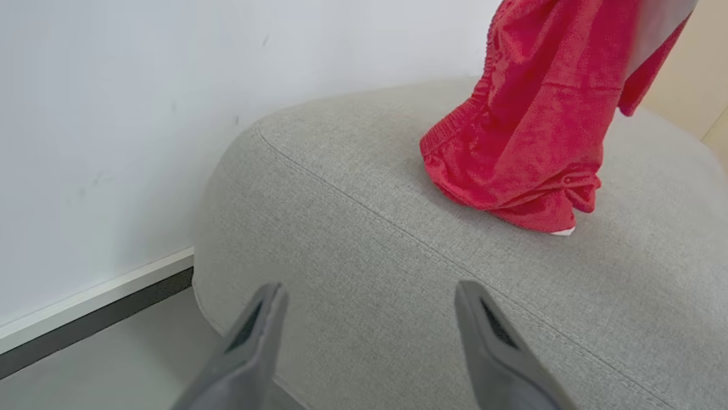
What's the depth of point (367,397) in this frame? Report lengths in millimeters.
Approximately 334 millimeters.
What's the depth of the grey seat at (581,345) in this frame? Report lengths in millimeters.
Approximately 267 millimeters.
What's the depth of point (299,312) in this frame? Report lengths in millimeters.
Approximately 355 millimeters.
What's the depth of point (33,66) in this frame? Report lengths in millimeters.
Approximately 343 millimeters.
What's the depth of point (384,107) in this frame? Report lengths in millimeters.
Approximately 452 millimeters.
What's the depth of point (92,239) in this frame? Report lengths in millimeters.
Approximately 462 millimeters.
